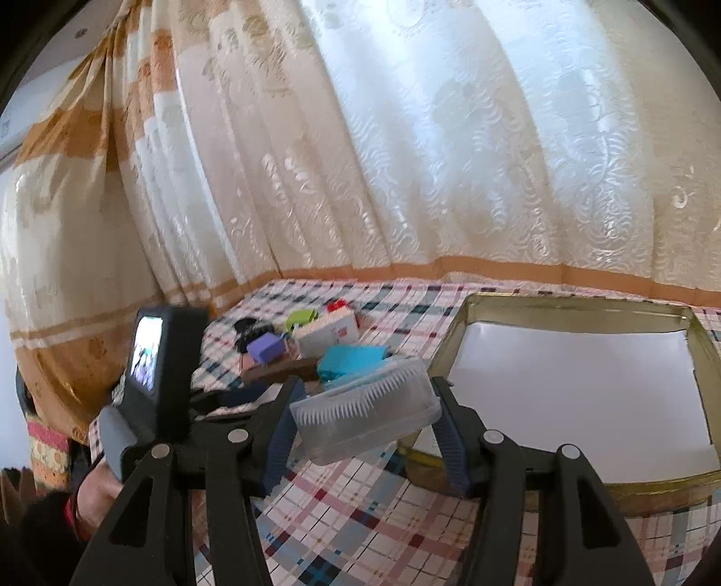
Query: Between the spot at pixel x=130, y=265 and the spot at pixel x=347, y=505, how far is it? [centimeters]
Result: 129.3
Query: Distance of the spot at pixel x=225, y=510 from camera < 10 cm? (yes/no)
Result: yes
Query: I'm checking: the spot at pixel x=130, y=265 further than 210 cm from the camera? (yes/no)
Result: no
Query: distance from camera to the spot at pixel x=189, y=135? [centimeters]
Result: 49.0
